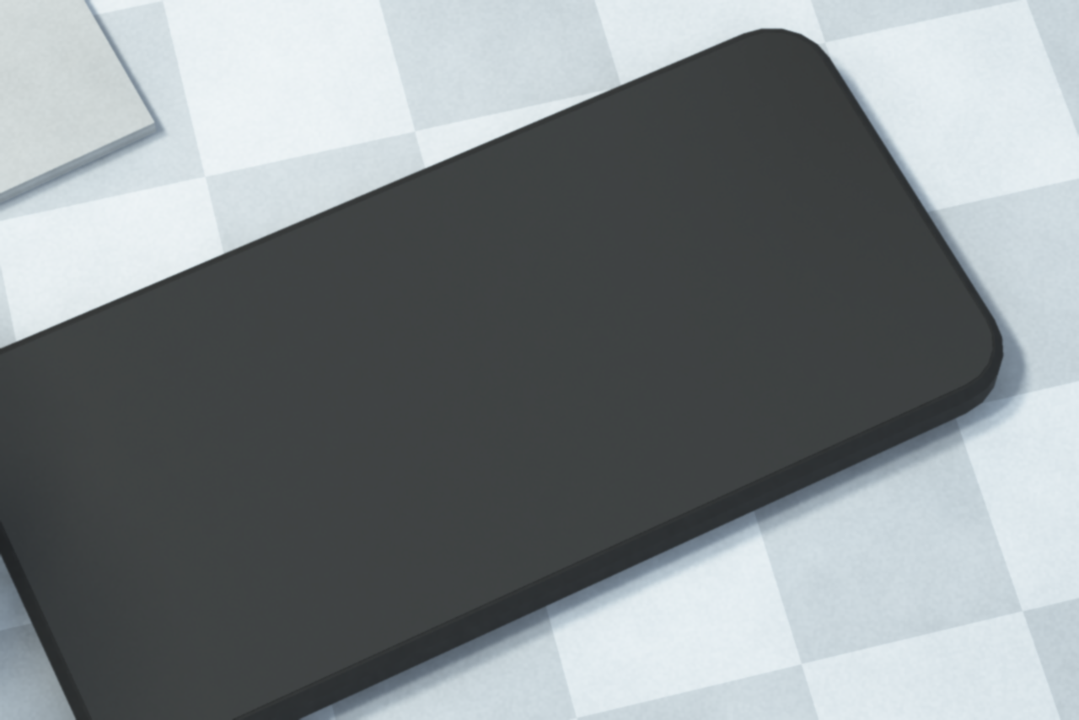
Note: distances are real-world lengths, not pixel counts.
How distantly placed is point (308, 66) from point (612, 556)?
107mm

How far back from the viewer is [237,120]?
0.54 m

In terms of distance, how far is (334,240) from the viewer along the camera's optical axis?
523 mm

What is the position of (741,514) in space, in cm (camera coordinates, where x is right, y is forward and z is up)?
(3.2, 50.8, -2.4)

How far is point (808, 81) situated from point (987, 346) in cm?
5.6

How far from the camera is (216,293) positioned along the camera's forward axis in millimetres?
519

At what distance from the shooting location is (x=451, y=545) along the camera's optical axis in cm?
49.9

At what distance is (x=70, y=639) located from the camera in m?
0.49

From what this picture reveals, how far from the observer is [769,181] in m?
0.53

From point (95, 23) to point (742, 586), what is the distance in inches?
5.83

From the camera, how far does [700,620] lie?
502 mm

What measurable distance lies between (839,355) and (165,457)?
108mm

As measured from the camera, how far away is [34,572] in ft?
1.63

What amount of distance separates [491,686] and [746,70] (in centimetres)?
11.5

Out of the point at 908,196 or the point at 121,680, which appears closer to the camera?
the point at 121,680

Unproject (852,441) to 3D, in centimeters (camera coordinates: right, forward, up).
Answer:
(4.9, 50.8, -1.3)

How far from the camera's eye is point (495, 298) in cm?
51.8

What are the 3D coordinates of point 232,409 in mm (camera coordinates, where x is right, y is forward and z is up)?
(-49, 509, -8)
